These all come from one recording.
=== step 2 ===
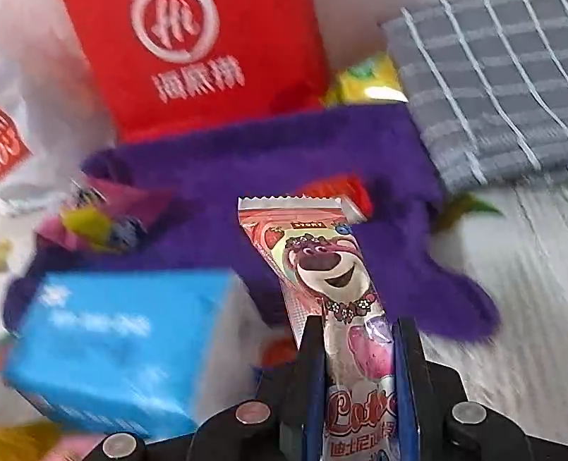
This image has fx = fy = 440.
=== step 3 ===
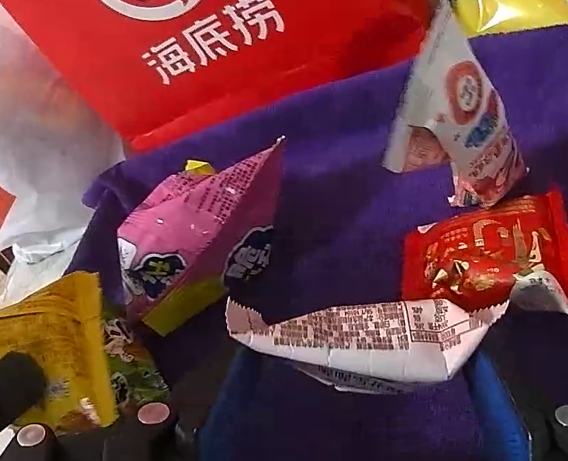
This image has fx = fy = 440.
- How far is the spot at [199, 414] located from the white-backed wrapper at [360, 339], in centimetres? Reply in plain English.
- They're about 4.1 centimetres apart.
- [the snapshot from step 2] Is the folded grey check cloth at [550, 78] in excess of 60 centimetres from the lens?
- no
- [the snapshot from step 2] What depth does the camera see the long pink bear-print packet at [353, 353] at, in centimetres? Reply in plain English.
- Its depth is about 10.5 centimetres.
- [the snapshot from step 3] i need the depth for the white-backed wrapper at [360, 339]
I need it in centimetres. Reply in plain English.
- About 9.8 centimetres from the camera.
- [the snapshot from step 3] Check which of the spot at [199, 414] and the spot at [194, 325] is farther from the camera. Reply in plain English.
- The spot at [194, 325] is further away.
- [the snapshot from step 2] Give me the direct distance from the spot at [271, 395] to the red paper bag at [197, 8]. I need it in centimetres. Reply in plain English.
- Just about 35.5 centimetres.
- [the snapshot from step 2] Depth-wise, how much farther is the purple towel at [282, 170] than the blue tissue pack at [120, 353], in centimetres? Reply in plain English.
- by 18.3 centimetres
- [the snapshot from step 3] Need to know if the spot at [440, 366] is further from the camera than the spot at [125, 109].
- no
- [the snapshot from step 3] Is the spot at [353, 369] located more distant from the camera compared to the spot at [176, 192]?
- no
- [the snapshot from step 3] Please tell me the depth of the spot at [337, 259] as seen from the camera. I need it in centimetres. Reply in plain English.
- 19.8 centimetres, roughly.
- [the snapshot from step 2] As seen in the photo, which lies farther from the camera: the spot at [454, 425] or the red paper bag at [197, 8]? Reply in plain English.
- The red paper bag at [197, 8], by depth.
